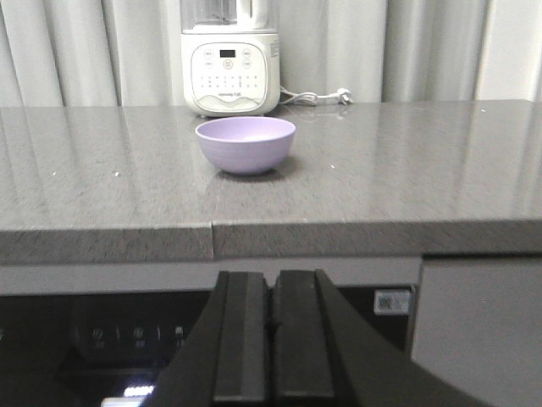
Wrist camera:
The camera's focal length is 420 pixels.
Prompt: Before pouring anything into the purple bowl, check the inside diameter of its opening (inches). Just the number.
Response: 5.0

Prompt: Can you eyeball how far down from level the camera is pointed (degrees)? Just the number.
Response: 25

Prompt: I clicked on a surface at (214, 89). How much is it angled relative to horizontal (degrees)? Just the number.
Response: 86

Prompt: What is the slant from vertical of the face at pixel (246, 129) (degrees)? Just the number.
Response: 31

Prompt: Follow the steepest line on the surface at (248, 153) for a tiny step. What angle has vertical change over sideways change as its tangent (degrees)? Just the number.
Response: 72

